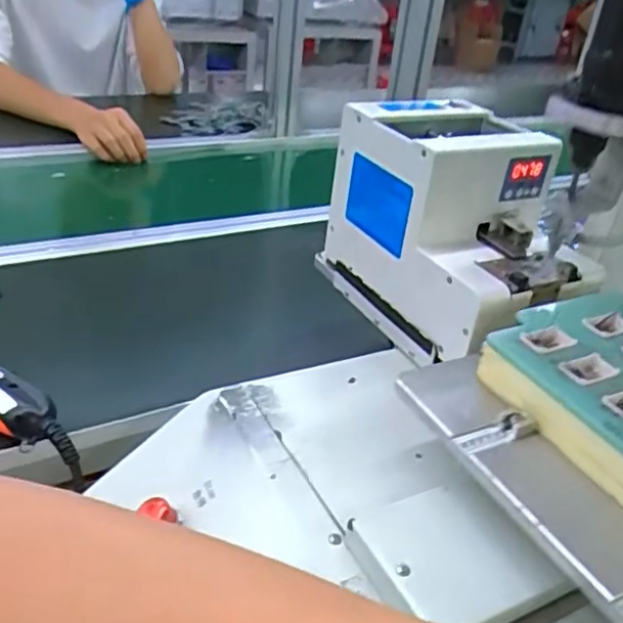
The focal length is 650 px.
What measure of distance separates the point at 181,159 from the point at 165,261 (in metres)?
0.392

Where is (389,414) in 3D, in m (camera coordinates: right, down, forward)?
(0.054, 0.072, 0.446)

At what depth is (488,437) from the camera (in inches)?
14.11

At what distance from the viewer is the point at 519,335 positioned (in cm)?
38.8

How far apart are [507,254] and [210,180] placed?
0.782 meters

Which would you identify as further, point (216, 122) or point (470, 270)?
point (216, 122)

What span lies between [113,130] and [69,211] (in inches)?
6.11

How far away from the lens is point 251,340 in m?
0.768

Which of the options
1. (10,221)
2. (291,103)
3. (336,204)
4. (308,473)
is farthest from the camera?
(291,103)

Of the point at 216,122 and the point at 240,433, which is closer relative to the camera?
the point at 240,433

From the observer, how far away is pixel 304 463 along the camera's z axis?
0.404 metres

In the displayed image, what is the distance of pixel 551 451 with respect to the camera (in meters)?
0.354

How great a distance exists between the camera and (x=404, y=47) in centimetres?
88.4

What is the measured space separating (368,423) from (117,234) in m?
0.494

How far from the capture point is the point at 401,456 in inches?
16.36

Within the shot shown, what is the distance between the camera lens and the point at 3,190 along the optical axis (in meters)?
1.027

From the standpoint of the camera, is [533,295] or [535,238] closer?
[533,295]

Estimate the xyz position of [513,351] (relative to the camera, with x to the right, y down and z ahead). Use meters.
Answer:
(0.117, 0.023, 0.376)

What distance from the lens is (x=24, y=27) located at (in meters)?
1.374

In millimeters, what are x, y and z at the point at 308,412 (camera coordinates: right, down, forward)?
(-2, 70, 446)

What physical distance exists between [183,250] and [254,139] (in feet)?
1.553

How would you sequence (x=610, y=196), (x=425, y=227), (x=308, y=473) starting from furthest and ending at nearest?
(x=425, y=227), (x=610, y=196), (x=308, y=473)

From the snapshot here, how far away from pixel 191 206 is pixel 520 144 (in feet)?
2.602
